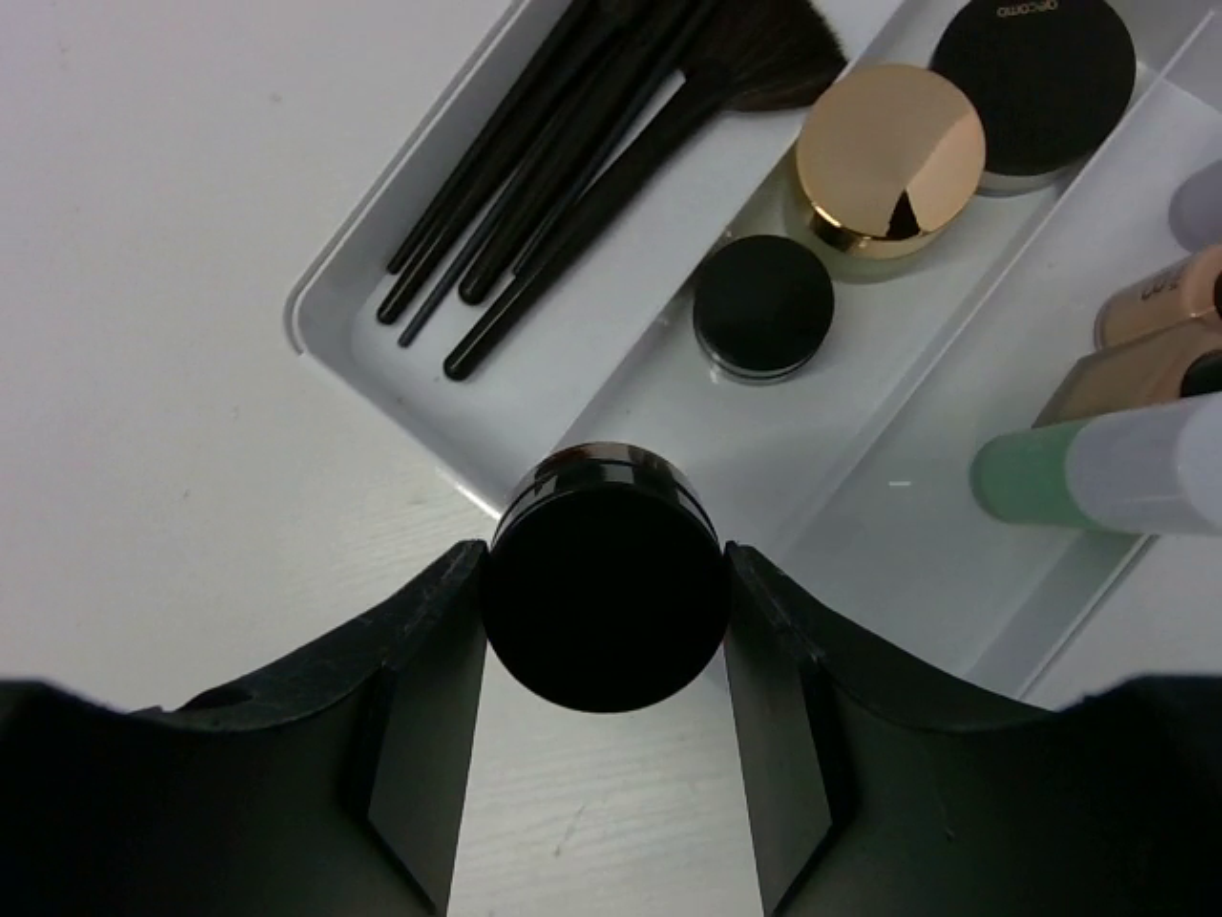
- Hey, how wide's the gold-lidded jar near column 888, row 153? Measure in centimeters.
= 5.5
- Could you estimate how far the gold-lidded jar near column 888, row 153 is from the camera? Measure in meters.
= 0.226
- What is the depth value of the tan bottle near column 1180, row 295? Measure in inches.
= 8.2
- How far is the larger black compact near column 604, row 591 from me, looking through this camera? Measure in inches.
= 5.3
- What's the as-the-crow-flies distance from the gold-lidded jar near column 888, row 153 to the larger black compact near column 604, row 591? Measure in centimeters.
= 17.0
